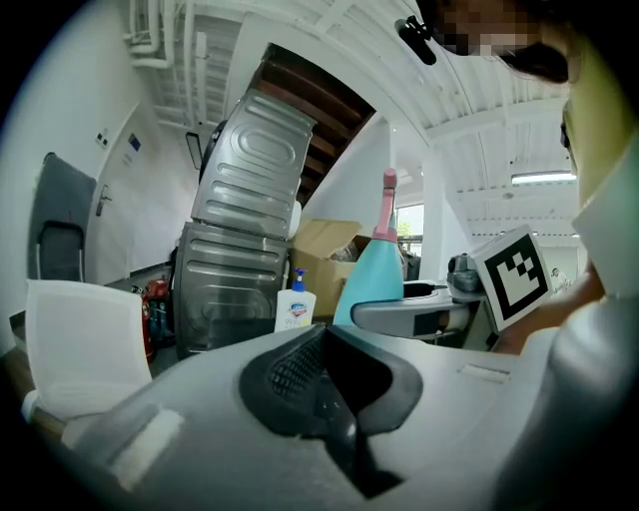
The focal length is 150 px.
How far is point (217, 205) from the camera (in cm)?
56.9
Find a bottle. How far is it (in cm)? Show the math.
Pixel: (296, 303)
Edge pixels: (278, 299), (315, 302)
Size in pixels = sqrt((315 - 278)^2 + (302 - 299)^2) = 37 px
Real size: about 8.7 cm
Depth = focal length * real size / size in pixels = 150 * 8.7 / 37 = 35.3 cm
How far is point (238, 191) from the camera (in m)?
0.615
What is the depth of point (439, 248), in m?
1.467
